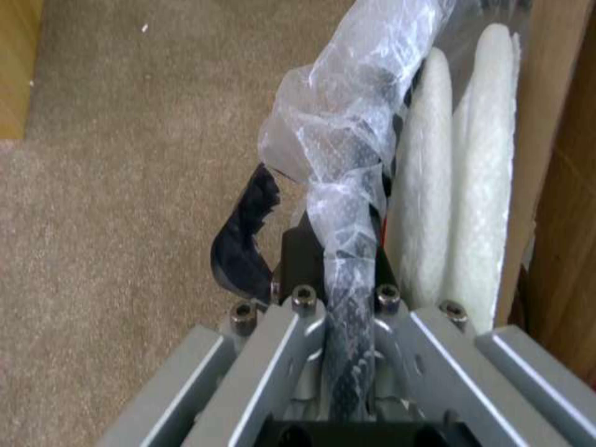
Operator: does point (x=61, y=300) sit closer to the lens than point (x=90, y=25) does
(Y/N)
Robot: Y
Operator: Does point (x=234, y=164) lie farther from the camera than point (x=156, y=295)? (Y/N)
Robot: Y
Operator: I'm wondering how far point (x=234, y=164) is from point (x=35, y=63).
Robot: distance from point (x=35, y=63) to point (x=234, y=164) is roughly 30.4 cm
